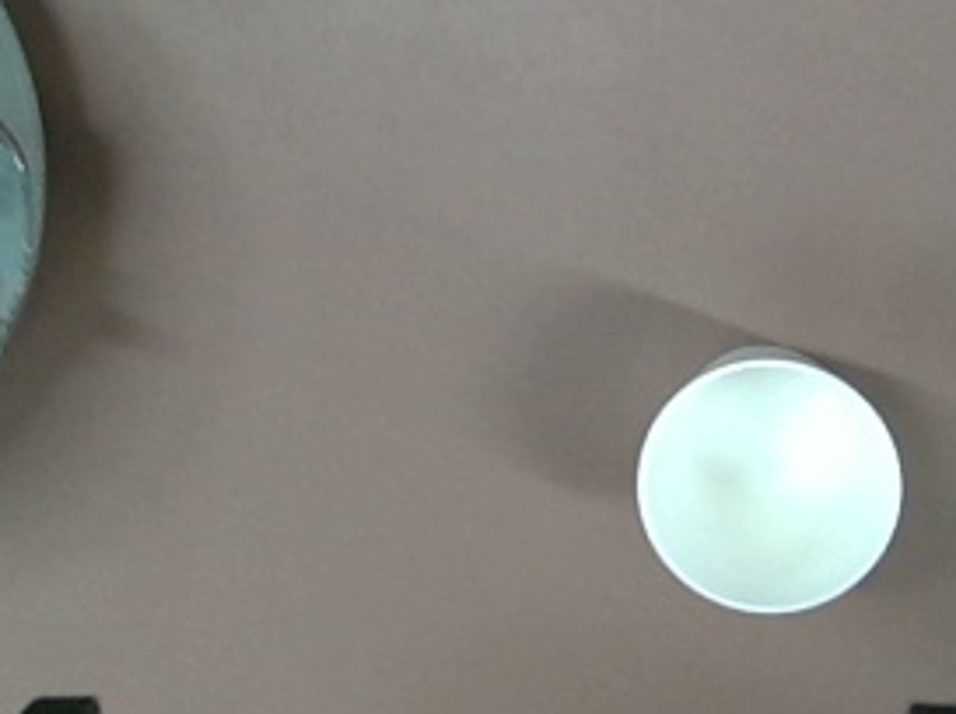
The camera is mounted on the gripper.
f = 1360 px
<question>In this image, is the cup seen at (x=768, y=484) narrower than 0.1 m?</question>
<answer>yes</answer>
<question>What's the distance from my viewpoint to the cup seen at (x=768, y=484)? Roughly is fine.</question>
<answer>0.42 m</answer>
